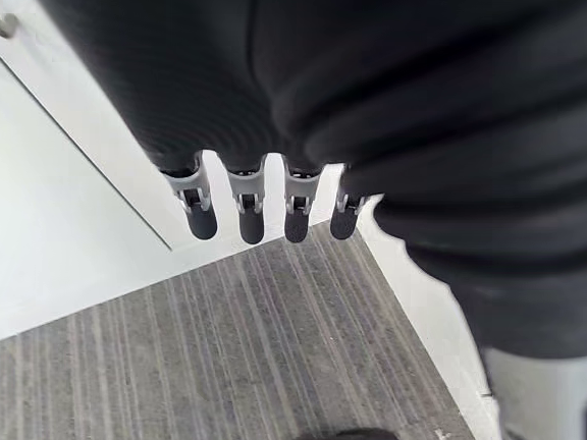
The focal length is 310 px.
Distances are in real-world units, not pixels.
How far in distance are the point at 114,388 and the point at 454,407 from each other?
0.581 meters

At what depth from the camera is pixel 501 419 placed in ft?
0.355

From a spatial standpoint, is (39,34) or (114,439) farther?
(114,439)

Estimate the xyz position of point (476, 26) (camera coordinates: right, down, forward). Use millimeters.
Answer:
(26, -27, 43)

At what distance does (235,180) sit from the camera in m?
0.149

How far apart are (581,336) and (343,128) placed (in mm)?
75

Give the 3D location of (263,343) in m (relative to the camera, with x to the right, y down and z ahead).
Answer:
(-0.054, 0.225, 0.554)

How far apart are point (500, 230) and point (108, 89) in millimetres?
89

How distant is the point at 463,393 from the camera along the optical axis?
1.557 ft

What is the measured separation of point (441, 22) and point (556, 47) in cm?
1.7

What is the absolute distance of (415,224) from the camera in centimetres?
7.0

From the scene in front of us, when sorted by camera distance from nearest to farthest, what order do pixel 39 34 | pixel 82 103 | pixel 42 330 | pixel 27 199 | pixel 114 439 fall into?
pixel 39 34 → pixel 82 103 → pixel 27 199 → pixel 114 439 → pixel 42 330

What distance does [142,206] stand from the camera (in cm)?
49.8

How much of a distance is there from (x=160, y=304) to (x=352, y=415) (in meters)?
0.407

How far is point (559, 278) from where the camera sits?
6.2 centimetres

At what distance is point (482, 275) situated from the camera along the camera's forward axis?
6.9cm

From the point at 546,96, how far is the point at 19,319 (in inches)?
31.52

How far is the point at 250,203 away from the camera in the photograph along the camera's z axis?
0.550 ft

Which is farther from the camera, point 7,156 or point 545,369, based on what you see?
point 7,156

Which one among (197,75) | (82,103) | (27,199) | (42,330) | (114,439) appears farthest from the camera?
(42,330)

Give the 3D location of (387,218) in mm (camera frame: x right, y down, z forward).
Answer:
(24, 0, 76)

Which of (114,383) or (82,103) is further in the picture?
(114,383)

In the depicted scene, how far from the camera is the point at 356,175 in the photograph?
0.232ft
